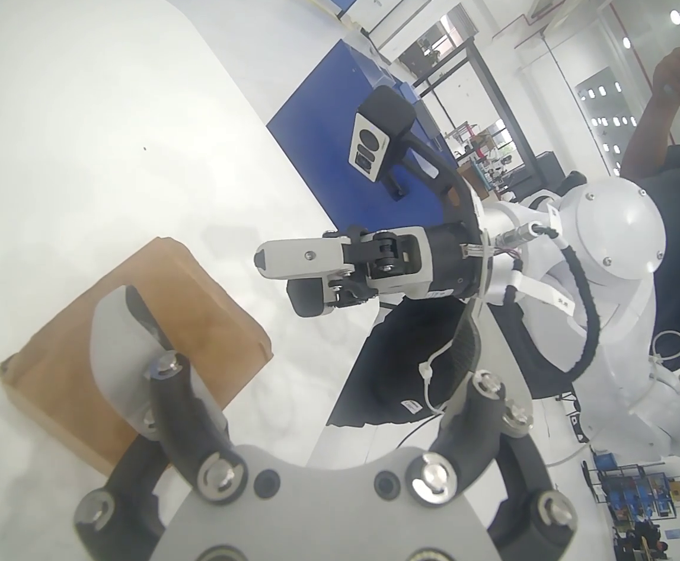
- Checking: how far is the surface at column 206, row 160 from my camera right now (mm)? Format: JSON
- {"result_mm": 331}
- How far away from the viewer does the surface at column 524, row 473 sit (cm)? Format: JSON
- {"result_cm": 6.8}
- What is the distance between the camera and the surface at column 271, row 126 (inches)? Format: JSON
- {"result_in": 22.2}
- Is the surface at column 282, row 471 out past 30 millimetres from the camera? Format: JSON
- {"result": true}
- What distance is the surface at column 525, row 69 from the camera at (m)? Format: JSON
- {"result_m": 5.449}
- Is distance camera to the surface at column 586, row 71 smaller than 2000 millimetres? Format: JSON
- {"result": false}
